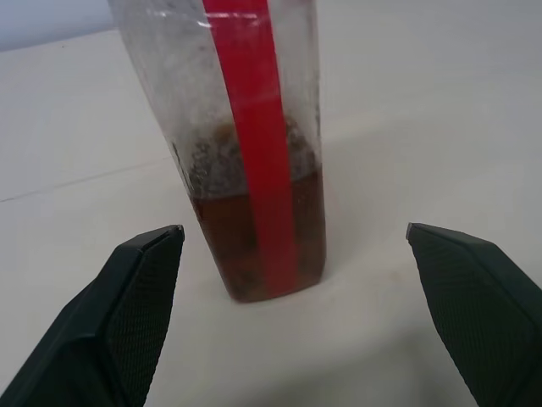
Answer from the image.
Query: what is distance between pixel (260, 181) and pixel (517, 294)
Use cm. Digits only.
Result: 7.1
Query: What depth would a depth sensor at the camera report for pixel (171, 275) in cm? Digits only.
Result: 9.0
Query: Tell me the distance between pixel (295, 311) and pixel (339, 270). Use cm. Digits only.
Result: 2.5
